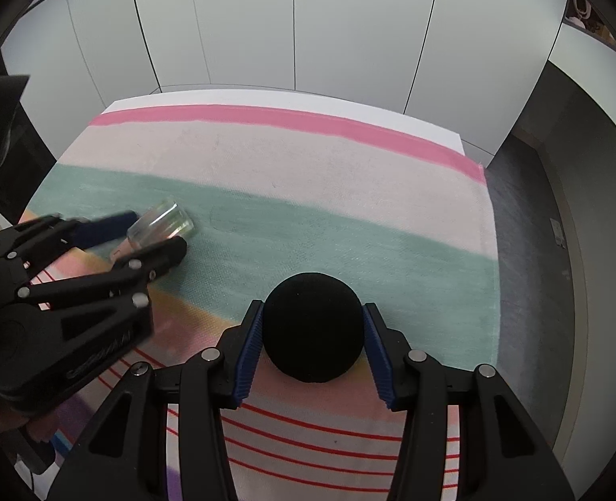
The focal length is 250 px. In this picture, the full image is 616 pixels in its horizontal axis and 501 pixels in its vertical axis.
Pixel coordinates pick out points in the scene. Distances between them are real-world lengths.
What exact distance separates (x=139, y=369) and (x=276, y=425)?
0.261ft

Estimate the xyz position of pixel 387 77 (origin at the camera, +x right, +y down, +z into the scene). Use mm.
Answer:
(294, -637, 708)

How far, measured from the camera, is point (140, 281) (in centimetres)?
9.4

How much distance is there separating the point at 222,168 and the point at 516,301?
2.923ft

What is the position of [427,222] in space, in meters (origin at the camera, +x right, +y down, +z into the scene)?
(0.086, -0.020, 0.163)

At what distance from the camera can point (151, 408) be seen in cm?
5.2

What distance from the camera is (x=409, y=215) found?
0.165 m

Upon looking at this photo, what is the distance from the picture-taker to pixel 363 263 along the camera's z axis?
0.148m

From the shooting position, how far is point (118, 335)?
2.54 inches

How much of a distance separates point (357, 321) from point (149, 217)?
5.45 inches

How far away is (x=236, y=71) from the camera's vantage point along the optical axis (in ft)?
2.879

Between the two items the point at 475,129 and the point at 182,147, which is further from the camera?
the point at 475,129

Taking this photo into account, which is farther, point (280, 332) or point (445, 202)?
point (445, 202)

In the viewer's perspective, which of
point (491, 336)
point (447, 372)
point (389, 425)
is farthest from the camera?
point (491, 336)

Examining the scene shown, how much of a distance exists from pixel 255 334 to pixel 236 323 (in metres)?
0.040

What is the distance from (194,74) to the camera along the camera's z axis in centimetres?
92.5

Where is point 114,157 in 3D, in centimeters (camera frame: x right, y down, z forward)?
(-22.0, -10.4, 20.0)

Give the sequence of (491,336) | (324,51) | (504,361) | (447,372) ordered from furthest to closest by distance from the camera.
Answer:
(324,51) → (504,361) → (491,336) → (447,372)

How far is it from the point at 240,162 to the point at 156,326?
138 millimetres

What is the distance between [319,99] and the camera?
0.761 ft

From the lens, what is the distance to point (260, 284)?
142 mm

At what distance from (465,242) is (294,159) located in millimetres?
147
